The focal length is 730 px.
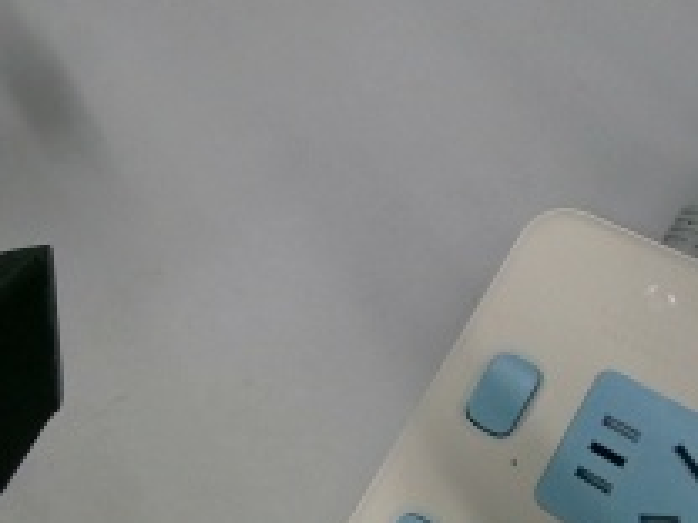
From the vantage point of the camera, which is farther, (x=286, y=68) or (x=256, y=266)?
(x=286, y=68)

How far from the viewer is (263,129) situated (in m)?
0.25

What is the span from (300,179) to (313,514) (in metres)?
0.10

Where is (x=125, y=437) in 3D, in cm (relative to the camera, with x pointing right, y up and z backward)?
(-6.8, -5.3, -22.0)

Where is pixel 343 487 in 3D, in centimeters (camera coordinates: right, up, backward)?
(-0.2, -6.1, -20.0)

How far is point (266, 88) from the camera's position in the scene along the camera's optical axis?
25.6 cm

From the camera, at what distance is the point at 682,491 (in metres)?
0.15

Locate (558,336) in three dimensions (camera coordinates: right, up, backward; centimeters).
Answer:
(4.8, -1.7, -17.2)

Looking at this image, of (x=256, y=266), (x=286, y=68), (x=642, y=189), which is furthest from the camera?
(x=286, y=68)

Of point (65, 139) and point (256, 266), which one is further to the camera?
point (65, 139)

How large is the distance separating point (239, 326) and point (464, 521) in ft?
0.30

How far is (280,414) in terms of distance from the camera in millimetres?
211

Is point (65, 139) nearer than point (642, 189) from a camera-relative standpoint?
No

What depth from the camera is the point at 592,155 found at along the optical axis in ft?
0.71

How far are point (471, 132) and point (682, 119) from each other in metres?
0.06

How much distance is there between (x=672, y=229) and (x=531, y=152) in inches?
1.97

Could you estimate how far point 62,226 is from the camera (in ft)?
0.84

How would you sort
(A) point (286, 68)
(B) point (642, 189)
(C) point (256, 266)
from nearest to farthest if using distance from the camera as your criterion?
(B) point (642, 189) → (C) point (256, 266) → (A) point (286, 68)

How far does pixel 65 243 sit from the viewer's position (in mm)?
253

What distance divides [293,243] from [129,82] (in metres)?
0.10

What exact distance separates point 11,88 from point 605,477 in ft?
0.85

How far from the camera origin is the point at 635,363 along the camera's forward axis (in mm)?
166

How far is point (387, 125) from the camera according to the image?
9.39 inches
